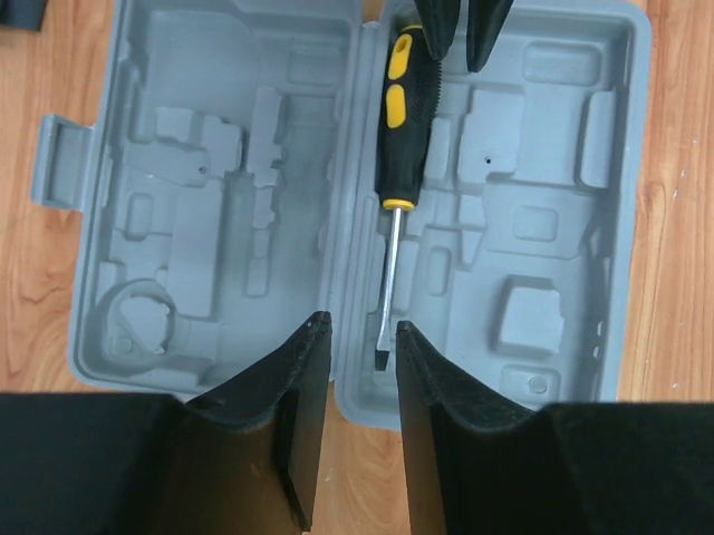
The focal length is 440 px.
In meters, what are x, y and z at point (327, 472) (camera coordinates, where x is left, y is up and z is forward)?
(0.018, -0.100, 0.216)

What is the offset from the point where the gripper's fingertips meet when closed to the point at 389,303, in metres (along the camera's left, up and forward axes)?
(-0.013, 0.004, 0.050)

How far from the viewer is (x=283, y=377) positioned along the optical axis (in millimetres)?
90

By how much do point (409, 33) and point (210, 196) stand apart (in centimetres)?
11.8

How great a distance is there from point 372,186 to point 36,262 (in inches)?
7.33

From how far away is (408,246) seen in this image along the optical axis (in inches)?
7.84

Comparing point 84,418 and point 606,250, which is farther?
point 606,250

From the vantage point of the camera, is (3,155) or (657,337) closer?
(657,337)

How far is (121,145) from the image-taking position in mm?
216

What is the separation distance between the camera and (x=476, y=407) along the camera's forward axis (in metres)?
0.07

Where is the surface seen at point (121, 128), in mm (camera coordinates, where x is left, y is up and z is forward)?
(121, 71, 216)

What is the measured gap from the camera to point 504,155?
19.6 cm

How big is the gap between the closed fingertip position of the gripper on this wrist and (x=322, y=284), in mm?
51

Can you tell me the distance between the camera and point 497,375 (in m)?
0.20

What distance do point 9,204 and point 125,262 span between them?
8.2cm

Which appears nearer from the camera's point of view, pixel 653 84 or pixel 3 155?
pixel 653 84

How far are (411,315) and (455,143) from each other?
0.08 meters

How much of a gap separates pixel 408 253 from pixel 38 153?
6.67 inches

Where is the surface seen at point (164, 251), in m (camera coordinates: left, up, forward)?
(0.098, 0.010, 0.214)

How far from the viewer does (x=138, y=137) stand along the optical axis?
220 millimetres

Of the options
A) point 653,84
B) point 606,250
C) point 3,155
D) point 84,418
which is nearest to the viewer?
point 84,418

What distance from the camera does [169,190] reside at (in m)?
0.22

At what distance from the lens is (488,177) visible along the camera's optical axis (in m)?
0.20

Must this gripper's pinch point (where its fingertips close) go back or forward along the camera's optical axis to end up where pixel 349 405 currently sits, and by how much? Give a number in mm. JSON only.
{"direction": "forward", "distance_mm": 43}

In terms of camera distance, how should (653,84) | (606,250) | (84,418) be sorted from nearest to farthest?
(84,418)
(606,250)
(653,84)

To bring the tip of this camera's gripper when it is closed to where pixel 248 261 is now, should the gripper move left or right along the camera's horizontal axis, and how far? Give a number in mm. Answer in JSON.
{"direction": "left", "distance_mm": 56}
